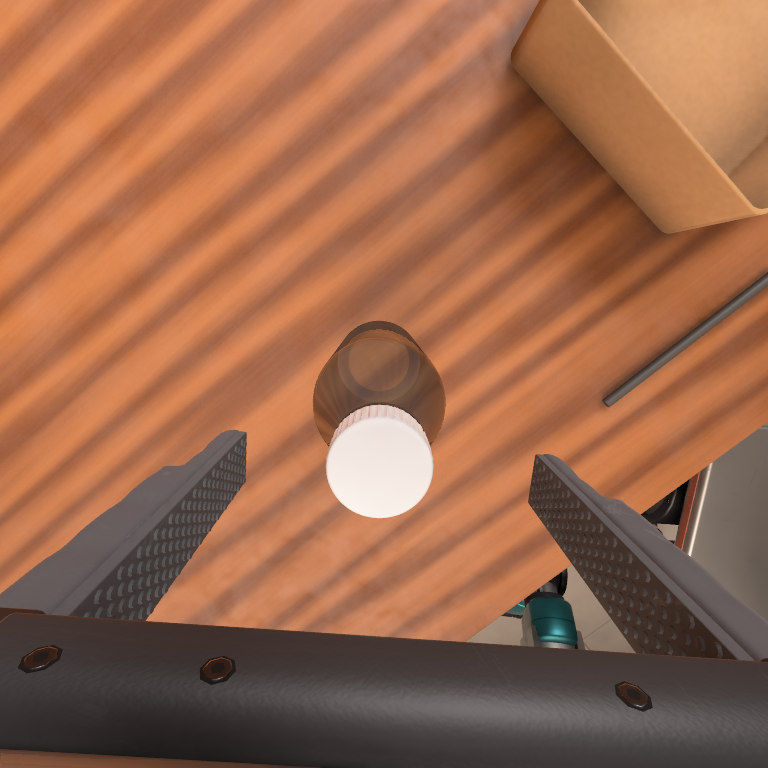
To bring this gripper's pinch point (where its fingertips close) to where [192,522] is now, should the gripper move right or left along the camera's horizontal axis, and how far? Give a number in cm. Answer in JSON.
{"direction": "left", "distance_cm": 6.4}

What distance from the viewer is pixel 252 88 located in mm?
326

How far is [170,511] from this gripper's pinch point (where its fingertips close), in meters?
0.100

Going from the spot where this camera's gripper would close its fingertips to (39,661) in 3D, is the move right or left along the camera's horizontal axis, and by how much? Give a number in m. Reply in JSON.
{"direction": "left", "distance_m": 0.049}

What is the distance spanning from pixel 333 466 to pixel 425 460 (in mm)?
29

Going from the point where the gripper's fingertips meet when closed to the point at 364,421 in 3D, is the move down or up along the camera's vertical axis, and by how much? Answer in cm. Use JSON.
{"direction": "up", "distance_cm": 2.6}

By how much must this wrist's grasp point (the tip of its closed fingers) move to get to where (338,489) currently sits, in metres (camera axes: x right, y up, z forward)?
(-0.017, 0.005, -0.062)

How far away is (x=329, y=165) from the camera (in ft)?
1.106

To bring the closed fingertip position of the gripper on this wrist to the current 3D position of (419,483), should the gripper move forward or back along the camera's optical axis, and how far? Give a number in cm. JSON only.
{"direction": "back", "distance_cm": 6.3}

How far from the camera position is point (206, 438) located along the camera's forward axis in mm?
377

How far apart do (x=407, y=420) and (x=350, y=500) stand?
31 mm

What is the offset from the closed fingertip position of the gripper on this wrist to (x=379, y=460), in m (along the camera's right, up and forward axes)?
(-0.004, 0.014, -0.064)

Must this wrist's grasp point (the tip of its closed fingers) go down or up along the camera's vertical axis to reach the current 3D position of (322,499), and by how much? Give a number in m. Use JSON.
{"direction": "down", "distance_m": 0.061}

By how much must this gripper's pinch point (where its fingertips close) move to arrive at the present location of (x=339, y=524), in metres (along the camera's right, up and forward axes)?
(-0.041, -0.084, 0.189)

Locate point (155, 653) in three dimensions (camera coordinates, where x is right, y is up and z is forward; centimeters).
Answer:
(-3.3, -3.8, 6.5)

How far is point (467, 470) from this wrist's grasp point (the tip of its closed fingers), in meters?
0.196

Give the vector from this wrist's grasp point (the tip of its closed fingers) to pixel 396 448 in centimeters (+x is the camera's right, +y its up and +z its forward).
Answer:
(0.1, 1.8, -6.5)

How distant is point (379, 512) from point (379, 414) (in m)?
0.032

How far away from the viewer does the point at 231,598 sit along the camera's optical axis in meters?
0.406

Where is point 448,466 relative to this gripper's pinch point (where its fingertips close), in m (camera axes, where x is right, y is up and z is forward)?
(0.052, -0.032, 0.180)
